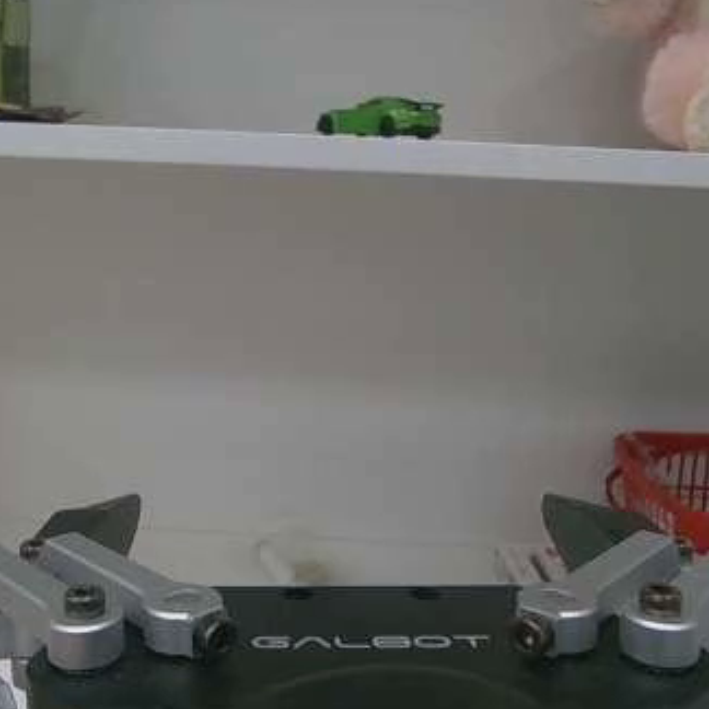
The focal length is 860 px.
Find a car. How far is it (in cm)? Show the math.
Position in the image: (381, 114)
Edges: (320, 114), (441, 119)
Apparent size = √((441 - 320)² + (119 - 114)²) = 121 px
Real size ≈ 7.7 cm
Distance = focal length × real size / apparent size = 860 × 7.7 / 121 = 54.7 cm
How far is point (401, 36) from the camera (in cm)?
67.7
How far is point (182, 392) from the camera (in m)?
0.740
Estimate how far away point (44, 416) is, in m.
0.748
